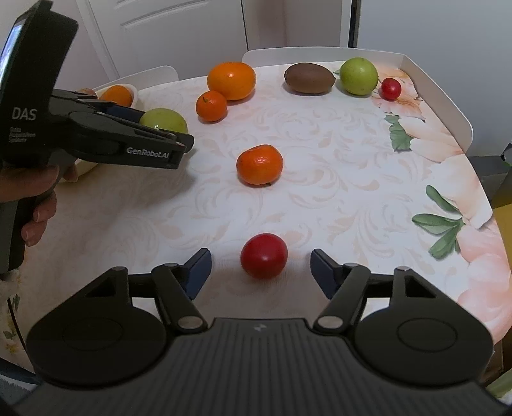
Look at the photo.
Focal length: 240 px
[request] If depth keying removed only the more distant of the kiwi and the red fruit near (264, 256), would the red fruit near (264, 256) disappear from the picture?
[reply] no
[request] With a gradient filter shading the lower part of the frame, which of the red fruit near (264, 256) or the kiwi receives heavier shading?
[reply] the red fruit
